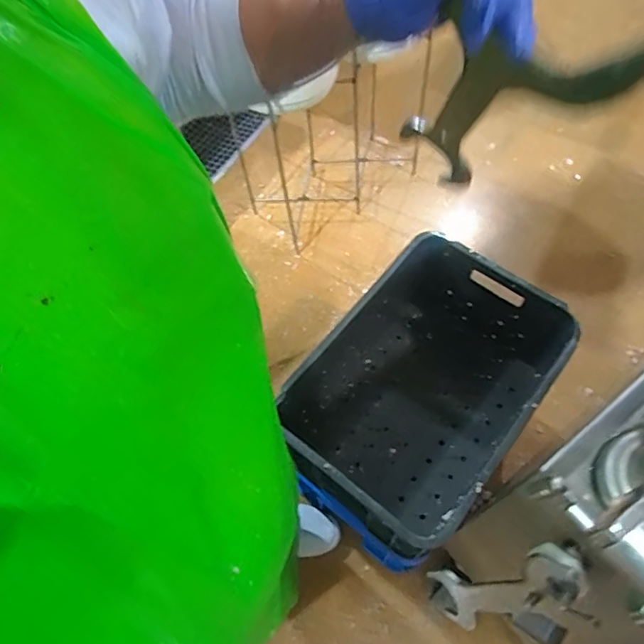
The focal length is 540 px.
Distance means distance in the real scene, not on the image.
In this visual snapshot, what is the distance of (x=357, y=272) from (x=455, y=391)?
56.3 centimetres

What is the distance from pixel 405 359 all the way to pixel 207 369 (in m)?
1.006

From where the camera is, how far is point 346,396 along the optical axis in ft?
3.882

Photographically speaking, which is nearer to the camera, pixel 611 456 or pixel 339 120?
pixel 611 456

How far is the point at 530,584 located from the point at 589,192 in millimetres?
1545

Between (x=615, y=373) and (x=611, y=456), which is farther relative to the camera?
(x=615, y=373)

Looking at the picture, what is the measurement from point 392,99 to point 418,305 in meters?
0.743

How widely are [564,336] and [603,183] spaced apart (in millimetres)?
977

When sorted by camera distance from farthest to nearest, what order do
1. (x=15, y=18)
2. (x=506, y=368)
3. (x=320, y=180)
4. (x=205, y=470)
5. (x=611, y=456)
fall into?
(x=320, y=180)
(x=506, y=368)
(x=611, y=456)
(x=205, y=470)
(x=15, y=18)

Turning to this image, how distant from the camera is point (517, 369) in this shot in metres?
1.172

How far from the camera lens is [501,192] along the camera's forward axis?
176.8cm

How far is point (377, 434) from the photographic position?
3.699ft

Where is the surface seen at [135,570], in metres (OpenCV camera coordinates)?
(-0.082, 0.110, 0.236)

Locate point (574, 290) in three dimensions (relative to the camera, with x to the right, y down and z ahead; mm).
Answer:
(767, -96, 1624)

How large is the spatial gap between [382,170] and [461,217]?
30.6cm

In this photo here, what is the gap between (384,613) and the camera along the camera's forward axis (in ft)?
3.964

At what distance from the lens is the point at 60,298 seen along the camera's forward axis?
19.3 centimetres

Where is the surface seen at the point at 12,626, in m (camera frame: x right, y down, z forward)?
(-0.109, 0.107, 0.188)

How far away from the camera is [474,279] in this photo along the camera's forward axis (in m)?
1.077

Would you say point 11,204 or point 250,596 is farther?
point 250,596

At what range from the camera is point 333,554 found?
4.094ft

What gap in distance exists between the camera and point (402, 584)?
124.4 cm

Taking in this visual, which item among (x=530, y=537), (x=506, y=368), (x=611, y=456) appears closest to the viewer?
(x=611, y=456)
